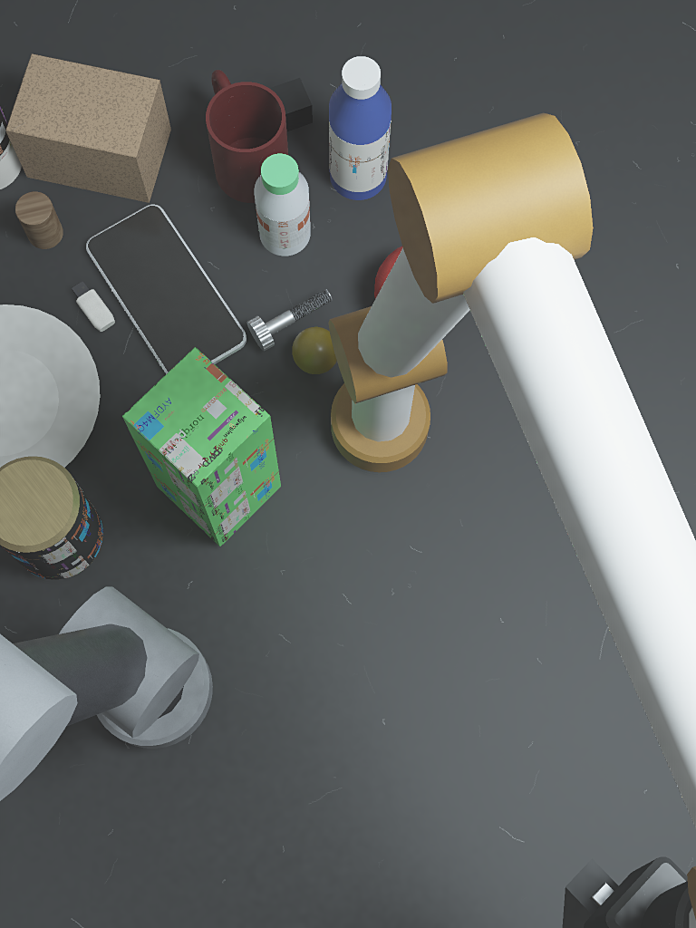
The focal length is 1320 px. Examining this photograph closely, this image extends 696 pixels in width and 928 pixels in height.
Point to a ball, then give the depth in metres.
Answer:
(314,351), 1.089 metres

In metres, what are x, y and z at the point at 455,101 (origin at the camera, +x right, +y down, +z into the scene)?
(0.098, -0.330, 1.199)

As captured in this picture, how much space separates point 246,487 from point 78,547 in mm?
139

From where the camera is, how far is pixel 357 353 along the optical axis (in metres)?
0.902

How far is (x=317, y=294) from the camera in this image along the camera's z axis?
1.127 metres

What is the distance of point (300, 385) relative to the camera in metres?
1.121

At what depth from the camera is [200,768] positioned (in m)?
1.031

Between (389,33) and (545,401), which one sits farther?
(389,33)

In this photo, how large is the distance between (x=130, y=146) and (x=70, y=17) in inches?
8.34

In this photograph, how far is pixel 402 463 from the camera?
3.564ft

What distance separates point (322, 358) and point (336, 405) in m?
0.043

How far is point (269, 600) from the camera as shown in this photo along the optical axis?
3.506ft

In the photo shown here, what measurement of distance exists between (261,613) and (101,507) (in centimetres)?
16.0

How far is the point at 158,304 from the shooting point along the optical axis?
1.132m

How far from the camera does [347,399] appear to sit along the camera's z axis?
3.546 feet

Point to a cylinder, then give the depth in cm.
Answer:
(39, 220), 111.0 cm

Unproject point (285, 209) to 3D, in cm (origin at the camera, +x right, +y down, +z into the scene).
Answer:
(-5.1, -20.8, 107.7)

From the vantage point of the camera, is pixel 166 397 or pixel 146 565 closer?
pixel 166 397

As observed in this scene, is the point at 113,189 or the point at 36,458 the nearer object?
the point at 36,458
